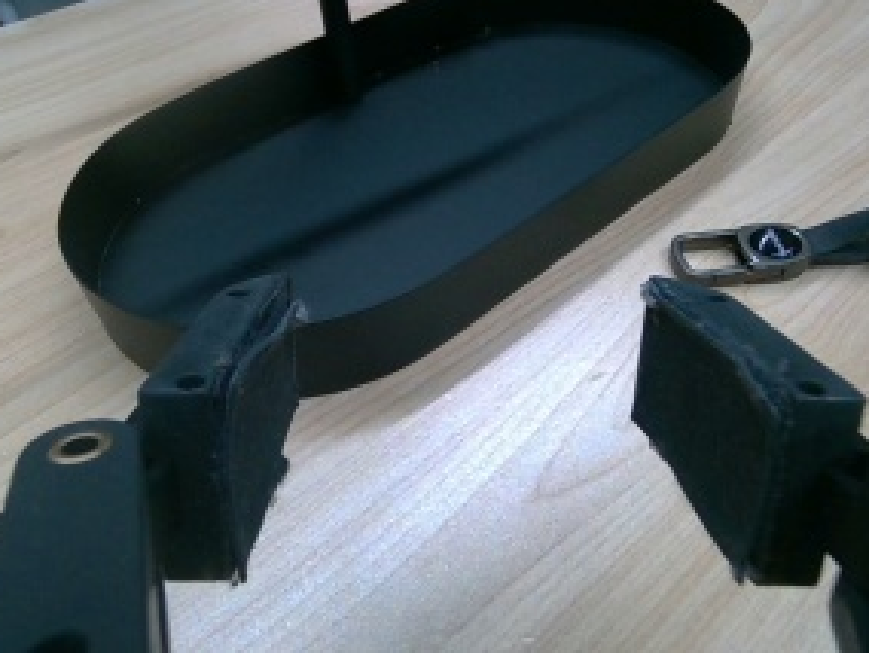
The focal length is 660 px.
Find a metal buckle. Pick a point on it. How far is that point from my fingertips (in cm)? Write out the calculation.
Where the fingertips would meet: at (462, 331), depth ≈ 11.4 cm
Metal buckle: at (766, 248), depth ≈ 21.6 cm
Forward = object depth - fingertip depth = 21.6 - 11.4 = 10.2 cm
Right of the fingertips ≈ 10.9 cm
Down from the fingertips ≈ -2.0 cm
Total distance = √(forward² + right² + down²) = √(10.2² + 10.9² + (-2.0)²) = 15.1 cm
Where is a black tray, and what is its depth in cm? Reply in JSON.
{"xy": [407, 190], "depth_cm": 26.2}
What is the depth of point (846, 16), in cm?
35.2
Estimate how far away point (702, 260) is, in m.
0.224
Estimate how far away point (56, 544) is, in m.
0.055
